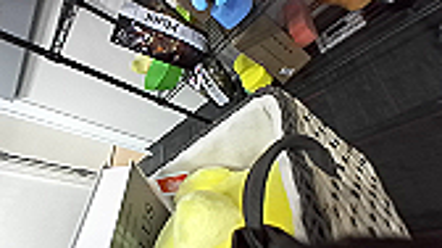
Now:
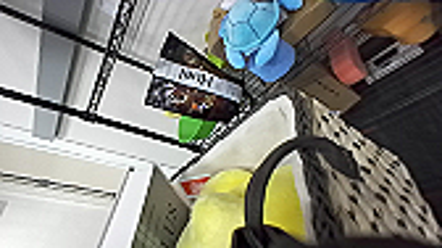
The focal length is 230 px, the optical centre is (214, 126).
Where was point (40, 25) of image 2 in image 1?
out of view
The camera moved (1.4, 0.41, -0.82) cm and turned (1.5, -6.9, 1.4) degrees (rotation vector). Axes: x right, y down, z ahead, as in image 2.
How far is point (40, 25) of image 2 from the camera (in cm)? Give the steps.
Same point in image 1: out of view, so can't triangulate
Estimated depth ~ 61.8 cm
